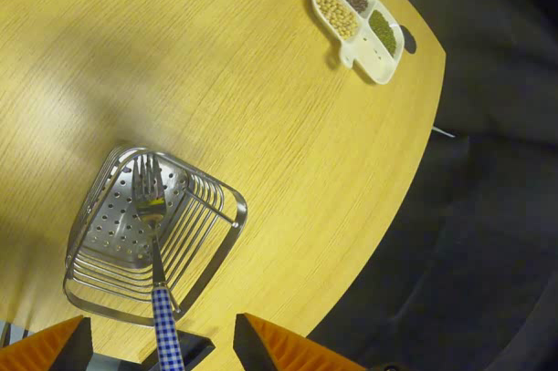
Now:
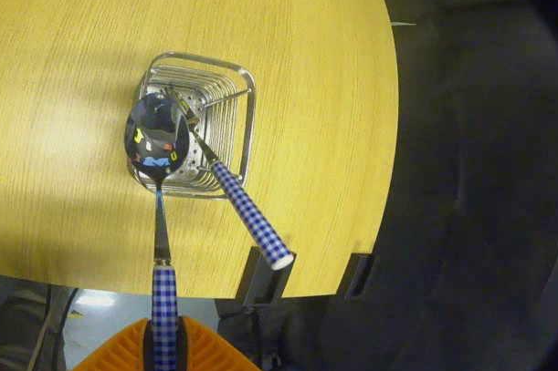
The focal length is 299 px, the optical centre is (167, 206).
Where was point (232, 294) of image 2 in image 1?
[139, 361]
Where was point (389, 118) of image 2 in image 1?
[373, 240]
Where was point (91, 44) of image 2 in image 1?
[89, 66]
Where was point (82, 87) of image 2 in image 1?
[54, 117]
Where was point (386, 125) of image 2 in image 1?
[366, 246]
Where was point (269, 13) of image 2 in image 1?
[312, 93]
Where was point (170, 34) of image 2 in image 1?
[185, 84]
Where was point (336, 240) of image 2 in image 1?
hidden
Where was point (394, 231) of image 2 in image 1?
[320, 342]
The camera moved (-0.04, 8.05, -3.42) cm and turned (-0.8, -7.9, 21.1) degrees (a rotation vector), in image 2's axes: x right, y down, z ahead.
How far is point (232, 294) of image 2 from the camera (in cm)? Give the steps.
Same point in image 1: (139, 361)
Lens distortion: too large to triangulate
Estimated depth ≈ 34.1 cm
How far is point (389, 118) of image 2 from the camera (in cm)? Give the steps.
Same point in image 1: (373, 240)
Lens distortion: too large to triangulate
Estimated depth ≈ 32.1 cm
